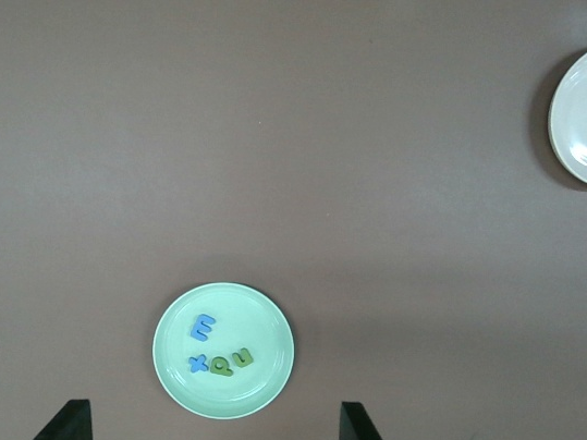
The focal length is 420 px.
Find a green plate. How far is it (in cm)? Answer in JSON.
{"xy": [222, 399], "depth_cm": 62.2}
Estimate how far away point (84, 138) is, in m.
0.59
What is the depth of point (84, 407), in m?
0.14
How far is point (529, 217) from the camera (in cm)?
60.4
